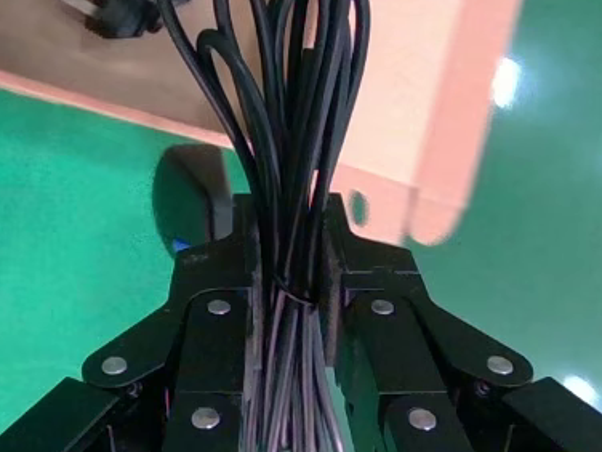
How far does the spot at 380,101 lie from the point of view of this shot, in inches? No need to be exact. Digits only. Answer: 19
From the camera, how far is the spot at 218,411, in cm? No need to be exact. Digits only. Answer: 9
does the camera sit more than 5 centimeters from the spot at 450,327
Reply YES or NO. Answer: YES.
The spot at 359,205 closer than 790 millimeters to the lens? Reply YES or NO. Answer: YES.
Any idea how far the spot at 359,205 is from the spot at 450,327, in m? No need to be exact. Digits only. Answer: 0.38
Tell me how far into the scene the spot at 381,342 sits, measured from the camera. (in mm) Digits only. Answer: 107
